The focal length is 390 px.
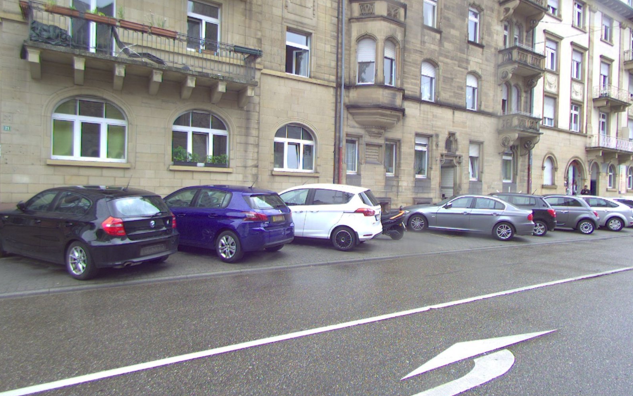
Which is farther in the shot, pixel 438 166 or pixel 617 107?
pixel 617 107

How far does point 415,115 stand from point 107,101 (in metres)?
13.6

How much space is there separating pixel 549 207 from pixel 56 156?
16.8 meters

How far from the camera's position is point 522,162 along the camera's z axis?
2447 centimetres

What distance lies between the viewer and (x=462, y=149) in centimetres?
2136

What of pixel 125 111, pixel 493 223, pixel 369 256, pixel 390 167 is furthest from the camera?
pixel 390 167

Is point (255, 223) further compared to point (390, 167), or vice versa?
point (390, 167)

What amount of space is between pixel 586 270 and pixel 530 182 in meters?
19.2

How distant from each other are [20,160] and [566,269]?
534 inches

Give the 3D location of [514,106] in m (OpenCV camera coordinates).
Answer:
(12.26, -5.45, 24.20)

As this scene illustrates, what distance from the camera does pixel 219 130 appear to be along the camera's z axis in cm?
1376

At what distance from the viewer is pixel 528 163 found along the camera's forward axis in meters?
24.9

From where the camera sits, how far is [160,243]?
6.75 m

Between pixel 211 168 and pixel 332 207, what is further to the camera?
pixel 211 168

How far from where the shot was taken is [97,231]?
233 inches

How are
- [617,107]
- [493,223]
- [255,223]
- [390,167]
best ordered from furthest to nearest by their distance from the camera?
[617,107] > [390,167] > [493,223] > [255,223]

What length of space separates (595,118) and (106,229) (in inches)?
1364

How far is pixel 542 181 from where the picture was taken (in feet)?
84.7

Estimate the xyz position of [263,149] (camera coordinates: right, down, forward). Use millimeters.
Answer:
(-2034, -1798, 14875)

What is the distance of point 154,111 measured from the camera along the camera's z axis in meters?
12.3

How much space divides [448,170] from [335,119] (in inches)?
330

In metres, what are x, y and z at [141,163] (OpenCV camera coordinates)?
(-5.53, -1.04, 12.17)

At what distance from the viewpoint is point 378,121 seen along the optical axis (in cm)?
1728
